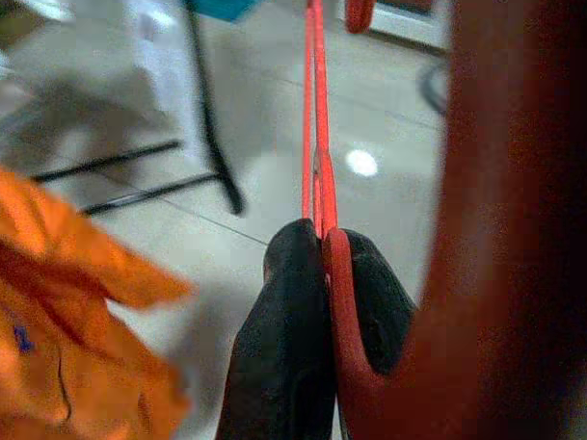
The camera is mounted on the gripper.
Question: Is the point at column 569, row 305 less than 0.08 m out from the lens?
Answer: yes

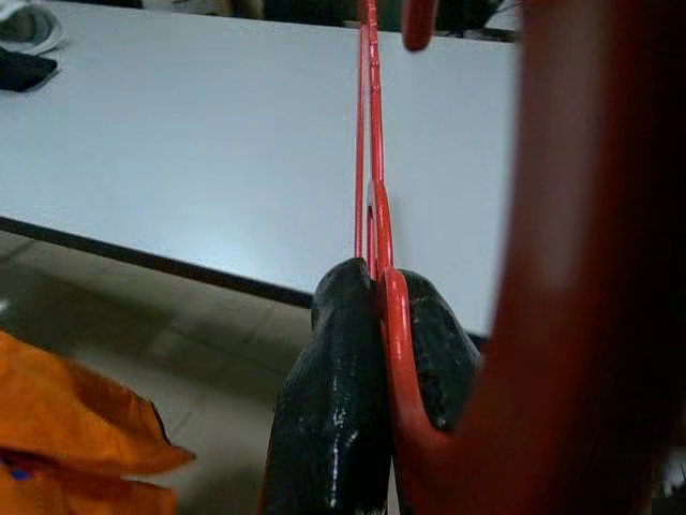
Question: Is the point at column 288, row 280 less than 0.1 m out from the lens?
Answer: no

